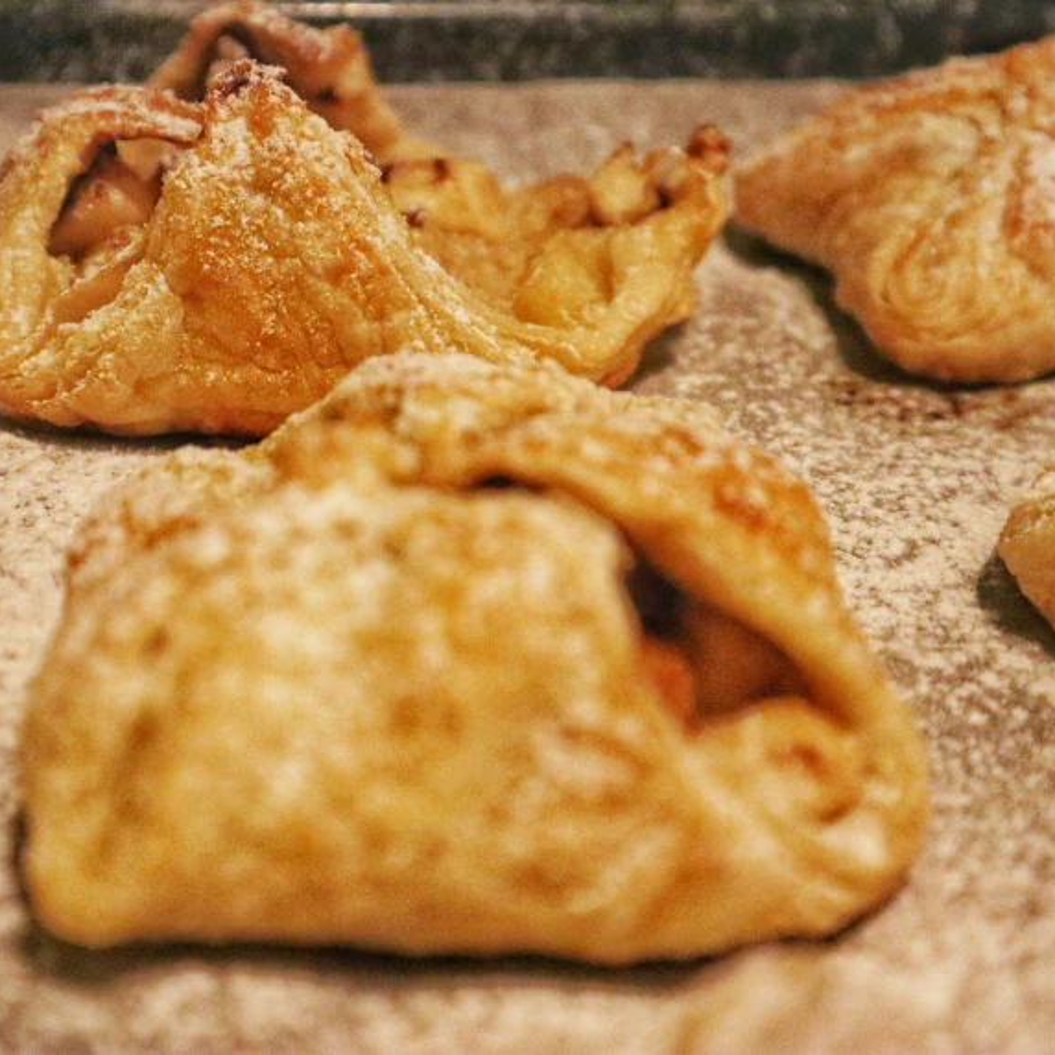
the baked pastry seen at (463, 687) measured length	90 millimetres
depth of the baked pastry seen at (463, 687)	194 millimetres
